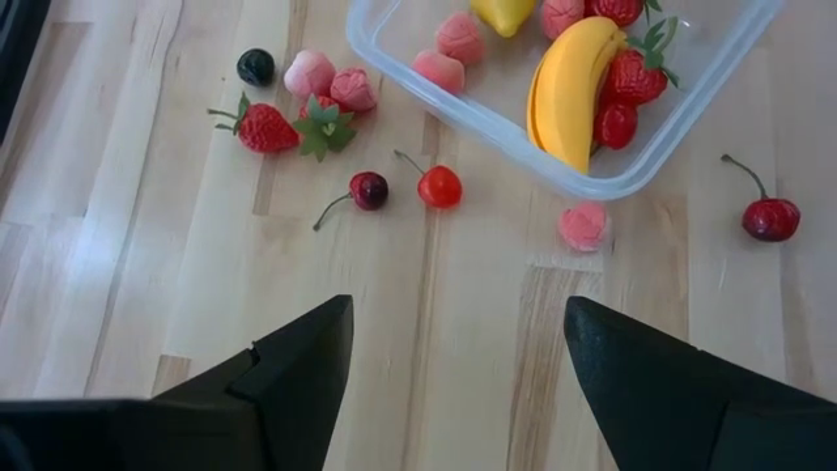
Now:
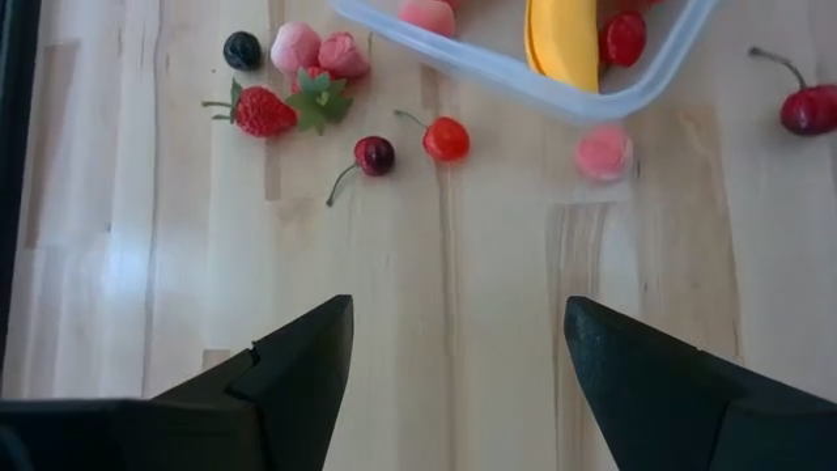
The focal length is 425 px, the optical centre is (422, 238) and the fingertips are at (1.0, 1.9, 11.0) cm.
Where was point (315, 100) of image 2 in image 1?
[322, 129]
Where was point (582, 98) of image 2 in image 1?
[573, 176]
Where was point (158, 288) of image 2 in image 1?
[125, 284]
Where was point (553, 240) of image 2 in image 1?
[527, 298]
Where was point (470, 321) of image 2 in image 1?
[437, 365]
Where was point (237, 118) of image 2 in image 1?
[240, 131]
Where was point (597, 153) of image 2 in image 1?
[579, 225]
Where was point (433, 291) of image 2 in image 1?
[406, 330]
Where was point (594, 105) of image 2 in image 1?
[583, 184]
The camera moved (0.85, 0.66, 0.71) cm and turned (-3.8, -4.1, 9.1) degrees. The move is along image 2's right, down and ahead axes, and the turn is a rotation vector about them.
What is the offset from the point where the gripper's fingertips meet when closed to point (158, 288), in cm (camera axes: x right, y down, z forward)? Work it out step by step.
In image 1: (125, 284)
Lens distortion: small, but there's too little parallax to triangulate reliably
Estimated depth ≈ 29.1 cm
Right of the camera = (x - centre x) * depth / focal length = (158 - 422) * 29.1 / 425 = -18.1 cm
Down from the camera = (y - centre y) * depth / focal length = (288 - 238) * 29.1 / 425 = 3.4 cm
Offset = (right, down, depth) - fingertips = (-18.1, 3.4, 29.1) - (1.0, 1.9, 11.0) = (-19.1, 1.5, 18.1) cm
Between the fingers? no
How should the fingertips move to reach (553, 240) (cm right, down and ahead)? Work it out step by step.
In image 1: (527, 298)
Lens distortion: small
Without the rotation = (527, 298) rotated by (3.8, 4.1, -9.1) degrees = (565, 251)
Shift in x = 565 - 553 = 12 px
Pixels from centre = 565 - 422 = 143 px
Depth = (focal length * move right - pixels from centre * move ahead) / shift = (425 * 0.85 - 143 * 0.71) / 12 = (361.25 - 101.53) / 12 = 259.72 / 12 = 21.6 cm
Right of the camera = (x - centre x) * depth / focal length = (553 - 422) * 21.6 / 425 = 6.7 cm
Down from the camera = (y - centre y) * depth / focal length = (240 - 238) * 21.6 / 425 = 0.1 cm
Offset = (right, down, depth) - fingertips = (6.7, 0.1, 21.6) - (1.0, 1.9, 11.0) = (5.7, -1.8, 10.6) cm
Between the fingers? no
